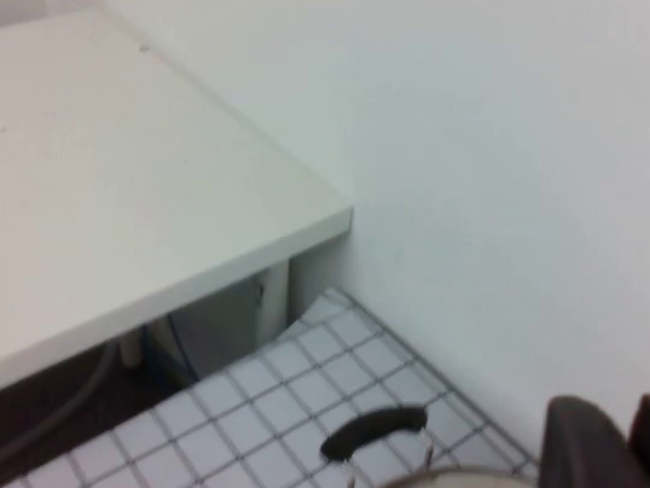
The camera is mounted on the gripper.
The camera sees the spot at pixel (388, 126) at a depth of 68.0 centimeters.
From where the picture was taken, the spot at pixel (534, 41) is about 51.9 centimeters away.
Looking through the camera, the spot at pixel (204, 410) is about 64.7 centimeters away.
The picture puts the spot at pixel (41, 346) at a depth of 61.1 centimeters.
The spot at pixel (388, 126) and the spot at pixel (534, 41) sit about 18.7 centimeters from each other.
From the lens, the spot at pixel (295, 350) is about 70.4 centimeters away.
